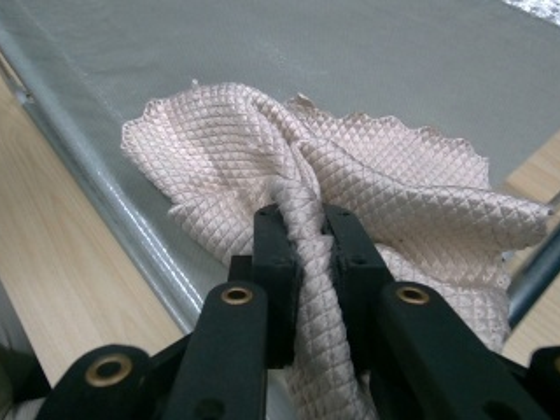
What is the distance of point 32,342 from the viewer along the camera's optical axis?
0.921 ft

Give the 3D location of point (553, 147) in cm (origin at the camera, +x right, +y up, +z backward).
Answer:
(30.4, 6.9, -43.0)

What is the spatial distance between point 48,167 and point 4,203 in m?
0.053

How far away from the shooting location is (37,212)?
0.344 m

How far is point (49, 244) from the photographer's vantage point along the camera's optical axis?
32.6 centimetres

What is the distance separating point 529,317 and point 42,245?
0.415m

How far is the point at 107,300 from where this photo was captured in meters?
0.301

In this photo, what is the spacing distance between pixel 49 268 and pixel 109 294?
6.0 centimetres

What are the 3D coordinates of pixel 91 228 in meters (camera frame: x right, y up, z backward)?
(-0.170, -0.017, -0.337)

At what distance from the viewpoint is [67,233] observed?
1.092 ft

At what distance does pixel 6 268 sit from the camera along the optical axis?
312mm

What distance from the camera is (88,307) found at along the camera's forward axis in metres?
0.298

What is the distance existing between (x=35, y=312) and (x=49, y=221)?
3.40 inches

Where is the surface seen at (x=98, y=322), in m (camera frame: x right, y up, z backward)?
(-0.141, -0.088, -0.291)

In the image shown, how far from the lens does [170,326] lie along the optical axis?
0.961 feet

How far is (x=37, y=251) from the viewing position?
12.69 inches
